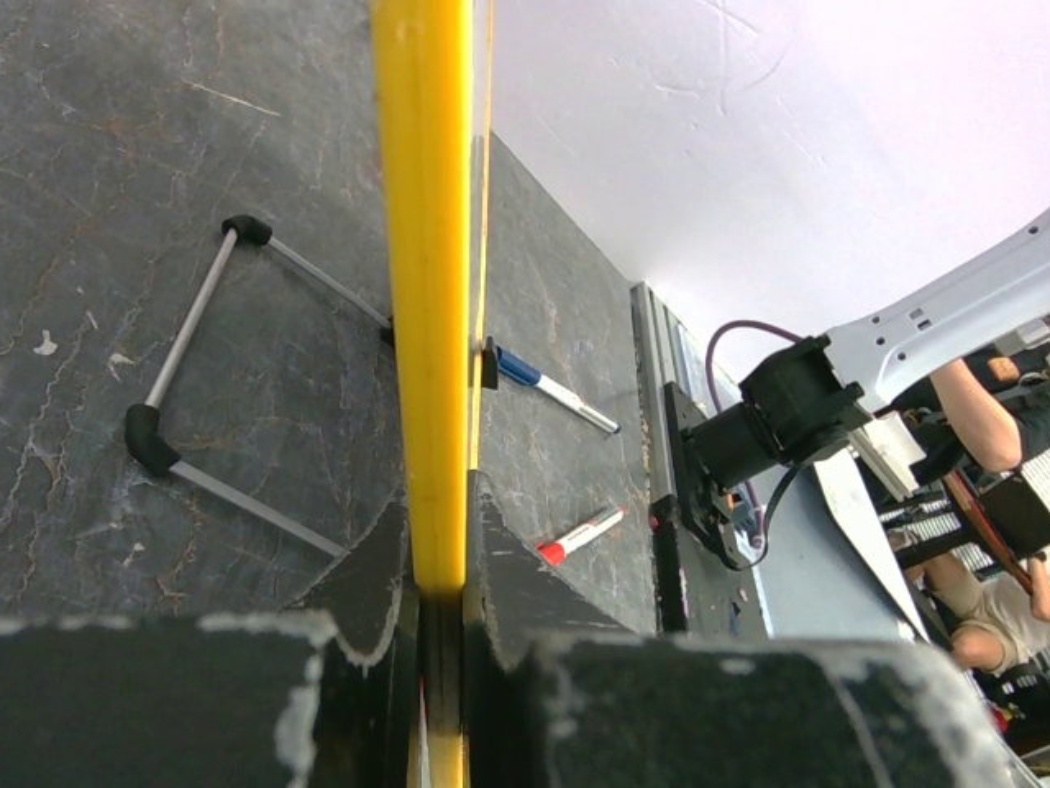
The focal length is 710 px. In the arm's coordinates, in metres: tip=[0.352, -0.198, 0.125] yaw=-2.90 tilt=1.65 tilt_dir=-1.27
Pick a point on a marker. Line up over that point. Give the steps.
Marker: pixel (517, 370)
Where the gripper would land: (189, 671)
Gap right in the picture ≈ 0.167 m
Gap up in the picture ≈ 0.255 m
Picture right, in the arm's axes = (cos(yaw), sin(yaw)) = (cos(-2.90), sin(-2.90)) = (-0.971, -0.239)
Picture up, in the arm's axes = (-sin(yaw), cos(yaw)) = (0.239, -0.971)
Move = gap right · picture right + gap up · picture up = 0.167 · (-0.971, -0.239) + 0.255 · (0.239, -0.971) = (-0.101, -0.288) m
New position = tip + move = (0.352, -0.198) + (-0.101, -0.288) = (0.251, -0.486) m
Length of the move = √((-0.101)² + (-0.288)²) = 0.305 m
Already lined up (within 0.02 m)? 0.305 ≥ 0.02, so no
